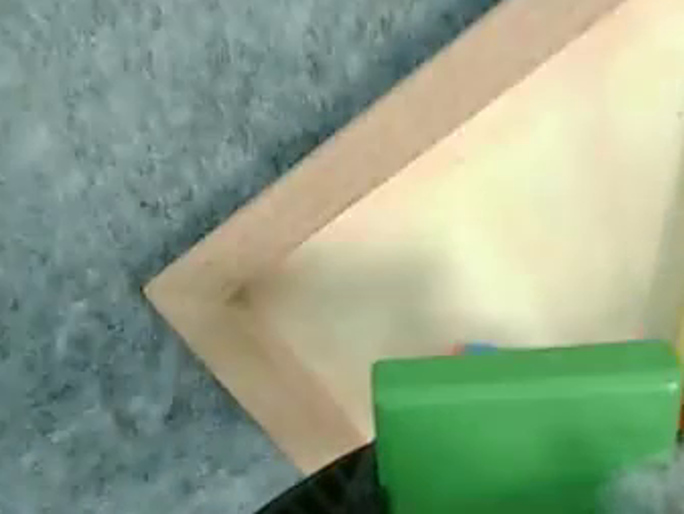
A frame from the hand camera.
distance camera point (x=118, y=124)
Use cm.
15.3 centimetres.

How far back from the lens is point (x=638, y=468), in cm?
11.2 centimetres.

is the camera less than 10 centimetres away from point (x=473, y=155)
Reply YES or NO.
NO.

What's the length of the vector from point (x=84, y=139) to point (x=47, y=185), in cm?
1.1 centimetres.

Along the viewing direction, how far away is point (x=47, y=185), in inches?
6.2 inches.

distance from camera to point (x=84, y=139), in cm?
15.4 centimetres.

